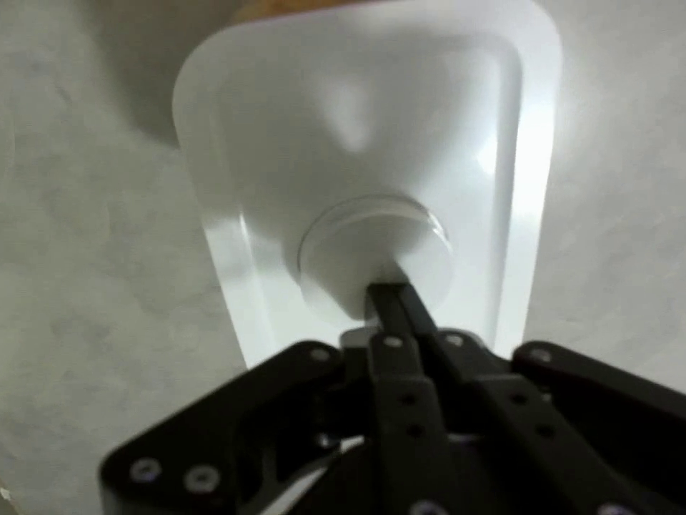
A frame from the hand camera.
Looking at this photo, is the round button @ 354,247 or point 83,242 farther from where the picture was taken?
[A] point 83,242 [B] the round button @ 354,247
A
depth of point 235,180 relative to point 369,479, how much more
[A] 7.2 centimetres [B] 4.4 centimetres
A
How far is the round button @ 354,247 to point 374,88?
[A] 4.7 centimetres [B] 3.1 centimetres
A
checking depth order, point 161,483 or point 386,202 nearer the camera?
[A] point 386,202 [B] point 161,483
B
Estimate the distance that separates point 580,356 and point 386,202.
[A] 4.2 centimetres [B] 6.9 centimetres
B
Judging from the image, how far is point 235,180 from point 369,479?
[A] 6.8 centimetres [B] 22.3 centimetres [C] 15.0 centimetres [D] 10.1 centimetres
D
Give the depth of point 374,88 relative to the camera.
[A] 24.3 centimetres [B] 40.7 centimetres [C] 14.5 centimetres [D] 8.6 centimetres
C
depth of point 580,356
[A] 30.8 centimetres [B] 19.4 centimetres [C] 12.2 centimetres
C
